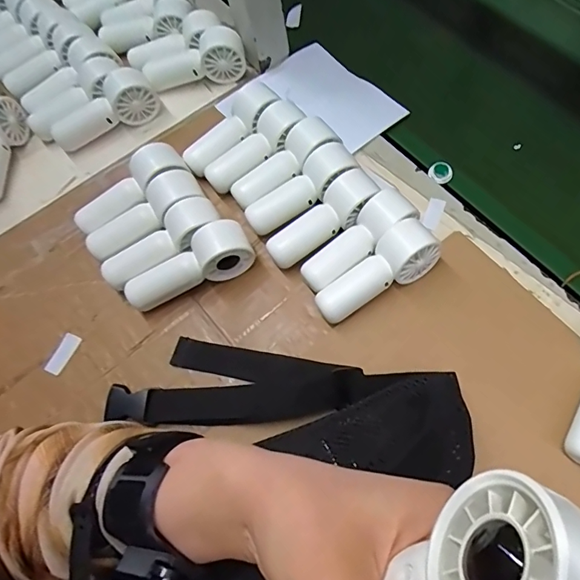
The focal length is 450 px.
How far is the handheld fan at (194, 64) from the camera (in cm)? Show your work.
Edge pixels: (153, 89), (241, 38)
Real size ≈ 11.0 cm
Size in the image = √((241 - 153)² + (89 - 38)²) = 102 px
Distance from the camera = focal length · real size / size in the image = 450 · 11.0 / 102 = 48.5 cm
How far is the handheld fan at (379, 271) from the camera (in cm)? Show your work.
Edge pixels: (324, 318), (431, 232)
Real size ≈ 11.4 cm
Size in the image = √((431 - 324)² + (318 - 232)²) = 137 px
Distance from the camera = focal length · real size / size in the image = 450 · 11.4 / 137 = 37.4 cm
